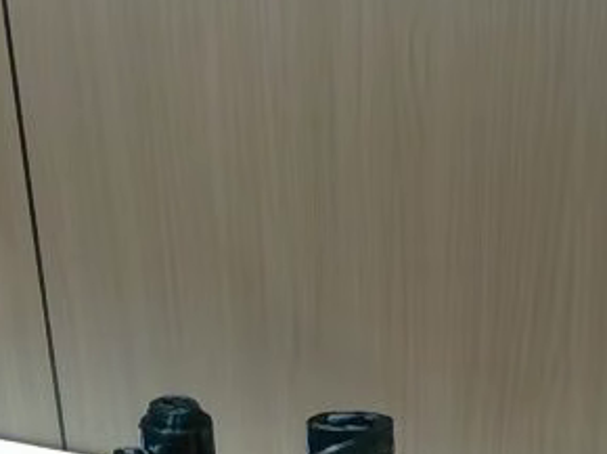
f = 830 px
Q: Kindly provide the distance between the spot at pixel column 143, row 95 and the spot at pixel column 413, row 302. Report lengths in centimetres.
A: About 25.8 cm
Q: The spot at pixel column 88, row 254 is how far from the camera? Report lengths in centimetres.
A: About 70.8 cm
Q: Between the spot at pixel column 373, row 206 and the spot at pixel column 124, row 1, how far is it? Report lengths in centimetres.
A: About 24.0 cm
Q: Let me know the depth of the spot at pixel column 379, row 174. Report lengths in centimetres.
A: About 58.8 cm
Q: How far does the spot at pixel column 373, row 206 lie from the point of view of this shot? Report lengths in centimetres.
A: About 59.4 cm
